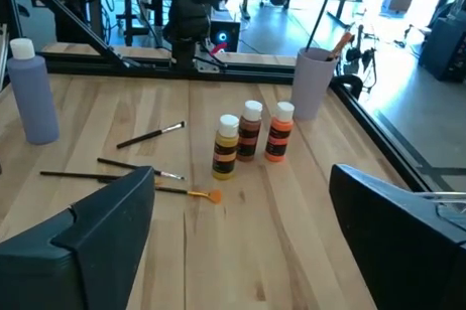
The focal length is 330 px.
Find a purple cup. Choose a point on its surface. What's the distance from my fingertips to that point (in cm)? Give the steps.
Where the fingertips would meet: pixel (250, 181), depth ~ 10.9 cm
Purple cup: pixel (314, 83), depth ~ 62.0 cm
Ahead = object depth - fingertip depth = 62.0 - 10.9 = 51.1 cm
Right of the fingertips ~ 17.0 cm
Down from the fingertips ~ -9.9 cm
Distance = sqrt(ahead**2 + right**2 + down**2) = sqrt(51.1**2 + 17.0**2 + (-9.9)**2) = 54.8 cm
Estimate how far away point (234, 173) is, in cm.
51.1
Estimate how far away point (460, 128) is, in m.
2.40
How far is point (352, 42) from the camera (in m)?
2.52
